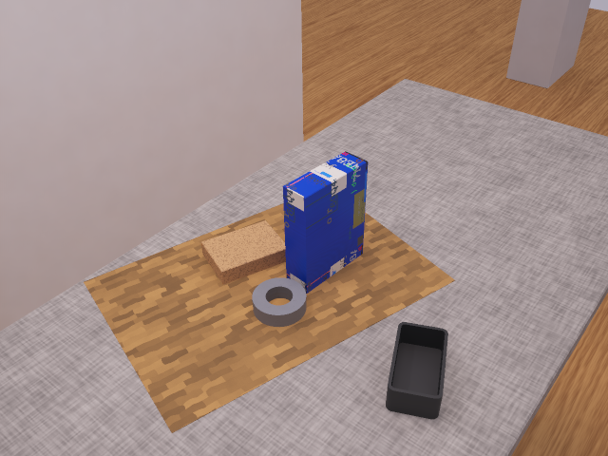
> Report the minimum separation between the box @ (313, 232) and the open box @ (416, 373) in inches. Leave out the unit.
5.0
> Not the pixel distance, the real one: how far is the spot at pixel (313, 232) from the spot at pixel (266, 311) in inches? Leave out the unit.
4.1
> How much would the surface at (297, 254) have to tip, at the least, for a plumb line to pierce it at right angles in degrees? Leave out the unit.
90
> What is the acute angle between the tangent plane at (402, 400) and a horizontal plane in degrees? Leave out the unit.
90
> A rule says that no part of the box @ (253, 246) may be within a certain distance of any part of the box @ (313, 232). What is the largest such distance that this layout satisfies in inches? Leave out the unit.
1.0
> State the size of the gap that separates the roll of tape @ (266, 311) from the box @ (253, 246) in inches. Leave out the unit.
1.5
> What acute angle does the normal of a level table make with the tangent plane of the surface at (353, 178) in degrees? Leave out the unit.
0
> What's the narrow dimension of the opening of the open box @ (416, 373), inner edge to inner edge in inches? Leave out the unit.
1.8
